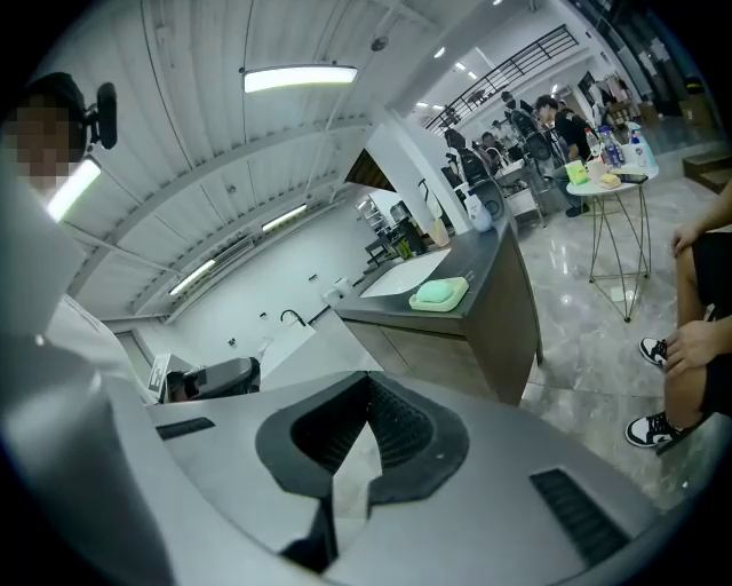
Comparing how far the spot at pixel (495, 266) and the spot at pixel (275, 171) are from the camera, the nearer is the spot at pixel (495, 266).
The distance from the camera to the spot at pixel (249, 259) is 409 centimetres.
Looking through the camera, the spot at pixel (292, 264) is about 461 centimetres away.
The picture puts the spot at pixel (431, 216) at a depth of 341 centimetres.
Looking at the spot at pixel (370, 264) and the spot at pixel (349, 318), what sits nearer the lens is the spot at pixel (349, 318).
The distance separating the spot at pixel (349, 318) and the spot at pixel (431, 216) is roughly 338 centimetres.
